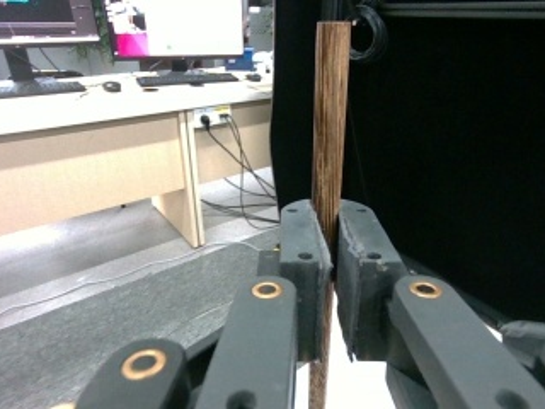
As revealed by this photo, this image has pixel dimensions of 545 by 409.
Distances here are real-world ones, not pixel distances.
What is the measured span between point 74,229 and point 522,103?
80.60 inches

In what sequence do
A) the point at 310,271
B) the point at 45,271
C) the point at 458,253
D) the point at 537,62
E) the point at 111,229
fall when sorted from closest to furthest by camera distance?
the point at 310,271, the point at 537,62, the point at 458,253, the point at 45,271, the point at 111,229

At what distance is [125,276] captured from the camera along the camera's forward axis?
164.3cm

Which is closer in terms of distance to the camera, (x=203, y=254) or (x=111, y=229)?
(x=203, y=254)

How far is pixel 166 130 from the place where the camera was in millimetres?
1514

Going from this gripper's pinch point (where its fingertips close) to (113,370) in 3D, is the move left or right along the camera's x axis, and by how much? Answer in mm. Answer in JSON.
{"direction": "left", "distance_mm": 39}

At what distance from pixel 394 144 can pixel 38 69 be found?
63.57 inches

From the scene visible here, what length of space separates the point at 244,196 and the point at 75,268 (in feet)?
3.27

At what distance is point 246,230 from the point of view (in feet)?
6.46

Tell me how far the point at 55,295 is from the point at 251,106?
3.726 feet

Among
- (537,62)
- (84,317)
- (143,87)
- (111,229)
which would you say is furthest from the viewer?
(111,229)

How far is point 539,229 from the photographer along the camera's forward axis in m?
1.00

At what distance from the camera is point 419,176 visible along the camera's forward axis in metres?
1.28

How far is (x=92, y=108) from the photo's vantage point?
1.29m

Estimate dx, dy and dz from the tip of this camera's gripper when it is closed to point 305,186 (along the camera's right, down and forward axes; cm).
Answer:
(13.6, -8.8, 154.3)

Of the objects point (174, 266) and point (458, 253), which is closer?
point (458, 253)

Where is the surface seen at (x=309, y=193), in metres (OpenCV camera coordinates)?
(0.169, -0.050, 1.671)

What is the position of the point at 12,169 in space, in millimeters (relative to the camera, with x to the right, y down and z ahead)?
(-852, -115, 1258)

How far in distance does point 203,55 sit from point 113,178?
2.503 feet

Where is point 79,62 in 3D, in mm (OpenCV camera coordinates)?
(-2075, -1535, 4084)

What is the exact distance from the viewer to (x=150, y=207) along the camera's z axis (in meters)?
2.21

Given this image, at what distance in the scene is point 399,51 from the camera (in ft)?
3.94

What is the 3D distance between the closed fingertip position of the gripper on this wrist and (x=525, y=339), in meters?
0.17

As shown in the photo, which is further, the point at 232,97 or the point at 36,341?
the point at 232,97

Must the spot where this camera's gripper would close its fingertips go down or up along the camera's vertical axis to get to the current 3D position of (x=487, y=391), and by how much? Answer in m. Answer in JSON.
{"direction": "down", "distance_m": 0.017}

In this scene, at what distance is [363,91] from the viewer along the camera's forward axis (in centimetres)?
136.3

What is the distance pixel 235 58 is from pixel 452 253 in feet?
4.54
